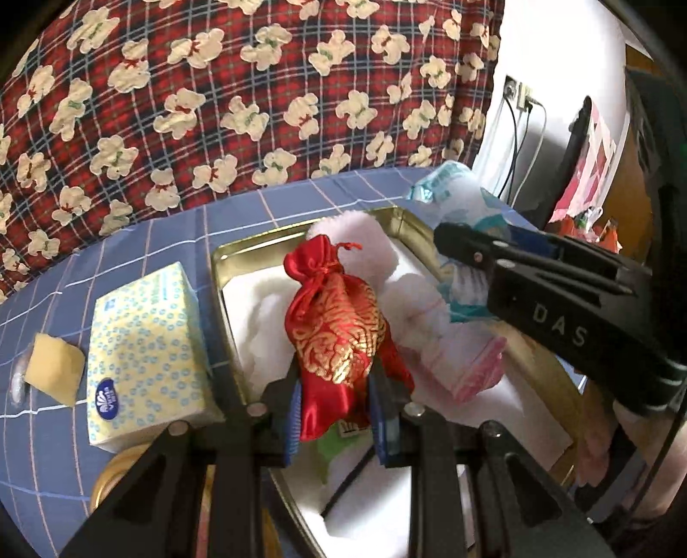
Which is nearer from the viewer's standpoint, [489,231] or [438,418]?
[438,418]

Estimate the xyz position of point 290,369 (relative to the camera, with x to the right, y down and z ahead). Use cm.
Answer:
(-1.8, 3.1, 10.1)

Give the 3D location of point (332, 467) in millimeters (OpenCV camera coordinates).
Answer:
(-2, 89, 113)

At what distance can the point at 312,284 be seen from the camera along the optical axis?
13.4 cm

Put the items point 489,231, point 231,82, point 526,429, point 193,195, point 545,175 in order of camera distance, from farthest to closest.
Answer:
point 545,175
point 193,195
point 231,82
point 526,429
point 489,231

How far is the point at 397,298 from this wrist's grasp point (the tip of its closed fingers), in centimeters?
6.6

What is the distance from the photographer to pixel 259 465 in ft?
0.204

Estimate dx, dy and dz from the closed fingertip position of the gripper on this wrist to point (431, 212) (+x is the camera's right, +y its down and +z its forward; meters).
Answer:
(0.056, -0.082, 0.011)

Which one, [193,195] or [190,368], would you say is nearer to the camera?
[190,368]

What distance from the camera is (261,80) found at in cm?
26.2

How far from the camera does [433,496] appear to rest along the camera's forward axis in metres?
0.044

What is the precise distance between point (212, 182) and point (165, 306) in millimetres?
276

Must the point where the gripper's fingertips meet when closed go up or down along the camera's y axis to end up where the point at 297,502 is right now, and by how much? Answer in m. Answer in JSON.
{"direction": "down", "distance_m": 0.086}

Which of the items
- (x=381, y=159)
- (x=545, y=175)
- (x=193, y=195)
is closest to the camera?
(x=193, y=195)

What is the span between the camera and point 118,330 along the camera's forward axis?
0.438ft

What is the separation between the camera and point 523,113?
48.8 centimetres

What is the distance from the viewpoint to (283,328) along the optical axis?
0.531 ft

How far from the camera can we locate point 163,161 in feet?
0.895

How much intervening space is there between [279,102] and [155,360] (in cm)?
36.7

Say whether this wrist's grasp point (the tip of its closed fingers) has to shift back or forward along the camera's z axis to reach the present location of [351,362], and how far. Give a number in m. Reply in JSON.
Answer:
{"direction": "back", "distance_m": 0.036}

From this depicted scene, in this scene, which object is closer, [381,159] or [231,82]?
[231,82]

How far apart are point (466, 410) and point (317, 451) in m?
0.110

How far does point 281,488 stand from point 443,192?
0.173 meters

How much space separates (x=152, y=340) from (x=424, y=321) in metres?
0.174

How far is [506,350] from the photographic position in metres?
0.185

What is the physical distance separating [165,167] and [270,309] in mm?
294

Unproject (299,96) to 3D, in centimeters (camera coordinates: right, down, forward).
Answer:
(-5.5, -29.4, 30.9)
